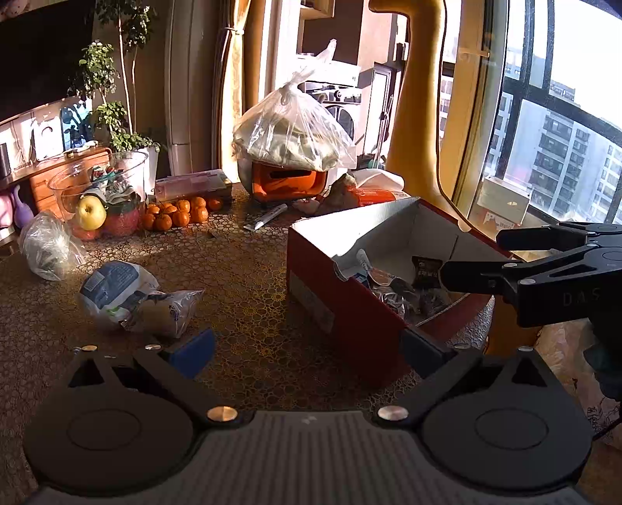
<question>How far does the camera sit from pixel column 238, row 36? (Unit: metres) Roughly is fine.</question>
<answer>1.2</answer>
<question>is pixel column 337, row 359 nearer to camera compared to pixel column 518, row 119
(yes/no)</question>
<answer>Yes.</answer>
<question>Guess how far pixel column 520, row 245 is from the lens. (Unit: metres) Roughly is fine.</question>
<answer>0.2</answer>
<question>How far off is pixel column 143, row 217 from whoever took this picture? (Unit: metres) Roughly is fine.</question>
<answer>0.5</answer>
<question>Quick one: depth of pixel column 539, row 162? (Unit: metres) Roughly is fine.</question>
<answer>1.8</answer>
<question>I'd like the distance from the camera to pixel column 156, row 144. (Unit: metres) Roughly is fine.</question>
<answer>1.5</answer>
